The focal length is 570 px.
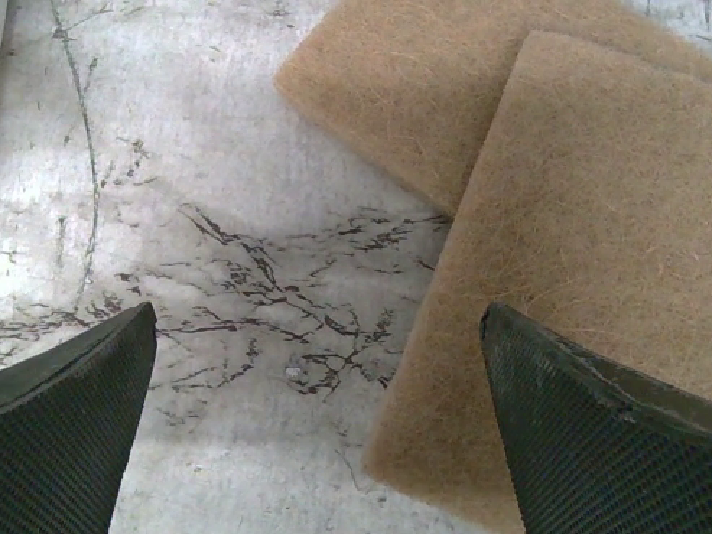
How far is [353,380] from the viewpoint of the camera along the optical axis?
17.6cm

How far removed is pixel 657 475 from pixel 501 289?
0.306 ft

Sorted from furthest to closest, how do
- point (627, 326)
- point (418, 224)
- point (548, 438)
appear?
point (418, 224), point (627, 326), point (548, 438)

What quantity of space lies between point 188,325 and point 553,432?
0.114 meters

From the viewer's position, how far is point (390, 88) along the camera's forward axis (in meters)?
0.189

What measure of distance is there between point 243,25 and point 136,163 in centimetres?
6.4

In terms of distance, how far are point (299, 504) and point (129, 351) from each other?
7.4 cm

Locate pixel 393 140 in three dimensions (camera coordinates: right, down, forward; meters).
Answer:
(0.012, -0.042, 0.186)

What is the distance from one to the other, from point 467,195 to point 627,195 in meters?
0.048

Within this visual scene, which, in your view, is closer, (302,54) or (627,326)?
(627,326)

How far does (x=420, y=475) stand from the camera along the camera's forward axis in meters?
0.158

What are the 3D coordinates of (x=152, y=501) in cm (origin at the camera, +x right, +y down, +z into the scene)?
(-6.0, 7.0, 16.6)

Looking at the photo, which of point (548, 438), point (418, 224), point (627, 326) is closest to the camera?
point (548, 438)

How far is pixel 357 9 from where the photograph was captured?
0.641 feet

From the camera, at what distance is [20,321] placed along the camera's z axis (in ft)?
0.577

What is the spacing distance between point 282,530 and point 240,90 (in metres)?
0.144

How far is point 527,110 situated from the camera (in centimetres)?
17.6

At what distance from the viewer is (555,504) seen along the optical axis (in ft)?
0.350

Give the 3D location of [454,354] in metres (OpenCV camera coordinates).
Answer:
(0.028, 0.025, 0.163)

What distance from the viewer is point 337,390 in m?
0.175

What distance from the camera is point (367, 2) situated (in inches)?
7.72

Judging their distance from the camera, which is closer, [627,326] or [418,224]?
[627,326]
